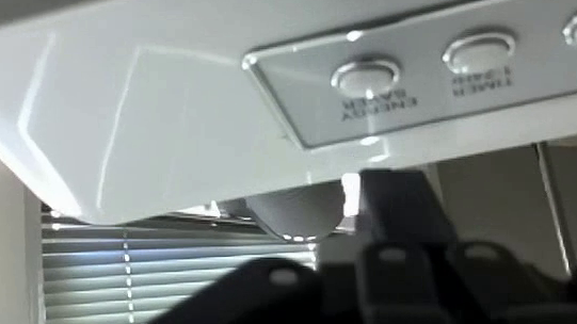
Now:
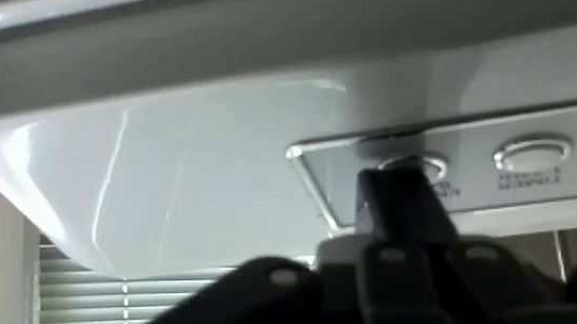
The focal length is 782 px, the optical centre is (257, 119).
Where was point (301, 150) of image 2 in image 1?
[255, 59]
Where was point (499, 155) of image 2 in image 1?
[448, 54]
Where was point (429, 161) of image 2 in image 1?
[381, 63]
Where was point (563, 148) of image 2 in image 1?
[508, 43]
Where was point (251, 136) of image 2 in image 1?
[207, 46]
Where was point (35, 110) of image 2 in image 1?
out of view
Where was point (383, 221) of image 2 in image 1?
on the gripper
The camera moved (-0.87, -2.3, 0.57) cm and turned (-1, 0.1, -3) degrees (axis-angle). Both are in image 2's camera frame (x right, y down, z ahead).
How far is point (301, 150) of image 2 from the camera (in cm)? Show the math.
Same point in image 1: (255, 59)
Lens distortion: small
With the camera's turn undone = (255, 59) rotated by (1, -0.1, 3) degrees = (257, 45)
Disparity in y = 45 - 150 = -105 px
Pixels from centre = 45 - 119 = -74 px
Depth = (focal length × move down - pixels from centre × move ahead) / disparity = (782 × (-2.3) - (-74) × 0.57) / (-105) = (-1798.6 - (-42.18)) / (-105) = -1756.42 / (-105) = 16.7 cm
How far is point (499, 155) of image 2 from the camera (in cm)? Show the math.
Same point in image 1: (448, 54)
Lens distortion: small
With the camera's turn undone = (448, 54) rotated by (1, -0.1, 3) degrees = (450, 50)
Disparity in y = 50 - 155 = -105 px
Pixels from centre = 50 - 119 = -69 px
Depth = (focal length × move down - pixels from centre × move ahead) / disparity = (782 × (-2.3) - (-69) × 0.57) / (-105) = (-1798.6 - (-39.33)) / (-105) = -1759.27 / (-105) = 16.8 cm
